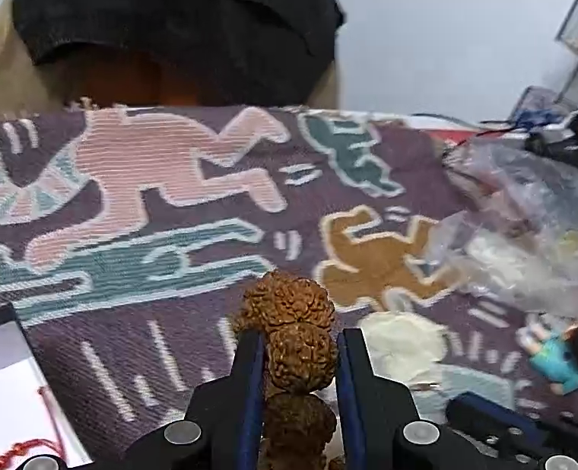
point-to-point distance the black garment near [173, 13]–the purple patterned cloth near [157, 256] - 37.7 cm
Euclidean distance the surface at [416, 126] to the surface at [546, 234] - 29.3 cm
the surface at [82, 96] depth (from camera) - 55.0 cm
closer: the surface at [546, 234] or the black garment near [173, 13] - the surface at [546, 234]
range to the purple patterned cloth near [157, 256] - 34.4 cm
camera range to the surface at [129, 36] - 51.7 cm
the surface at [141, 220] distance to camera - 36.5 cm
